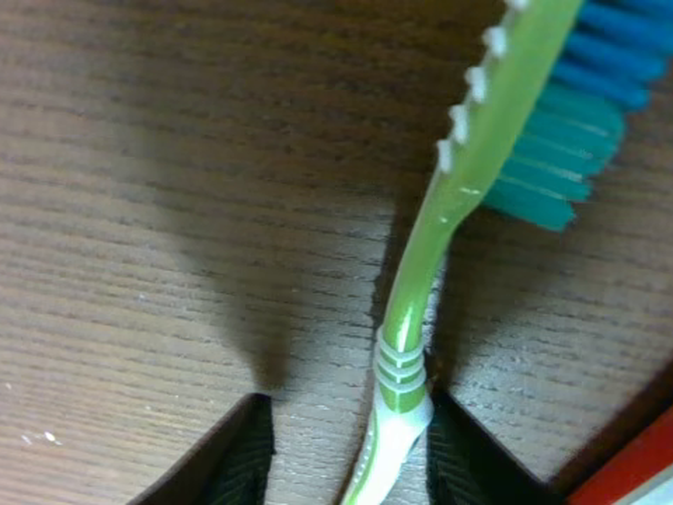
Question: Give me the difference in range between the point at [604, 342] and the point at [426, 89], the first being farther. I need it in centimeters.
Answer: About 2.1 cm further away.

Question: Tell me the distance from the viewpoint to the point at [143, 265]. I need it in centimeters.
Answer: That's 8.1 cm.

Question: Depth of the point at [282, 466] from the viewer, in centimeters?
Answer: It's roughly 11.3 cm from the lens.

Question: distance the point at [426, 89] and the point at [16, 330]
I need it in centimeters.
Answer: Around 9.4 cm.

